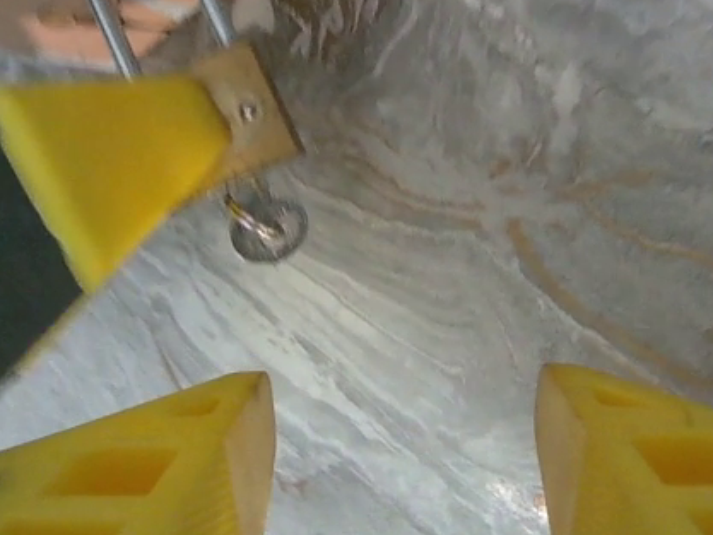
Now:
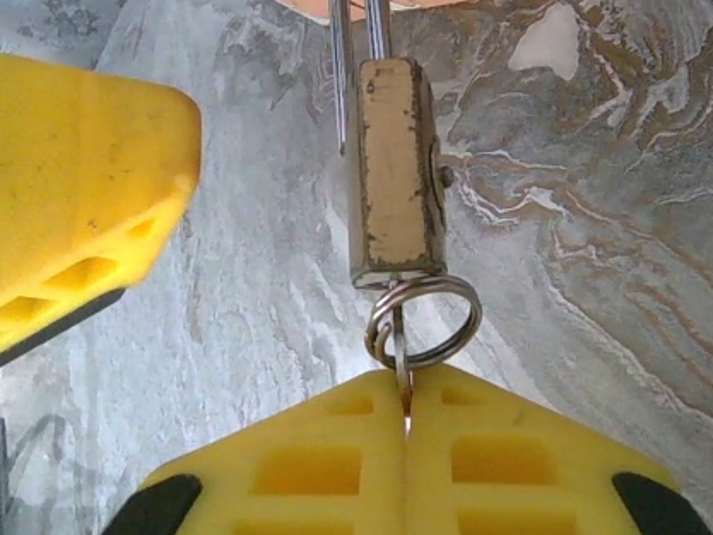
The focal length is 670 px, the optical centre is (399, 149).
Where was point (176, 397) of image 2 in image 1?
[53, 407]
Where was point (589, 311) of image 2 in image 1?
[322, 188]
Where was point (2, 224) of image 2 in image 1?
moved
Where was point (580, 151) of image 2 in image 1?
[290, 79]
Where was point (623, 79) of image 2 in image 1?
[303, 19]
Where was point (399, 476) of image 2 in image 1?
on the gripper
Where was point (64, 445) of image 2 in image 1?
out of view
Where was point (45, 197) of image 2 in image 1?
moved
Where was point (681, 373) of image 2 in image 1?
[379, 202]
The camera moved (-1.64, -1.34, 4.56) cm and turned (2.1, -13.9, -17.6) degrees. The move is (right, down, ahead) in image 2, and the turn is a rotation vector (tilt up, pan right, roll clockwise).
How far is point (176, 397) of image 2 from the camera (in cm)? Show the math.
In image 1: (53, 407)
Lens distortion: small
Without the rotation = (53, 407) rotated by (-2.1, 13.9, 17.6) degrees = (177, 325)
Disparity in y = 325 − 397 = -72 px
Pixels from centre = 325 − 149 = 176 px
Depth = (focal length × move down − pixels from centre × move ahead) ÷ disparity = (670 × (-1.34) − 176 × 4.56) ÷ (-72) = (-897.8 − 802.56) ÷ (-72) = -1700.36 ÷ (-72) = 23.6 cm
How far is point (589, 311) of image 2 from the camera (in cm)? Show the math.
In image 1: (322, 188)
Lens distortion: small
Without the rotation = (322, 188) rotated by (-2.1, 13.9, 17.6) degrees = (471, 212)
Disparity in x = 471 − 589 = -118 px
Pixels from centre = 471 − 399 = 72 px
Depth = (focal length × move right − pixels from centre × move ahead) ÷ disparity = (670 × (-1.64) − 72 × 4.56) ÷ (-118) = (-1098.8 − 328.32) ÷ (-118) = -1427.12 ÷ (-118) = 12.1 cm
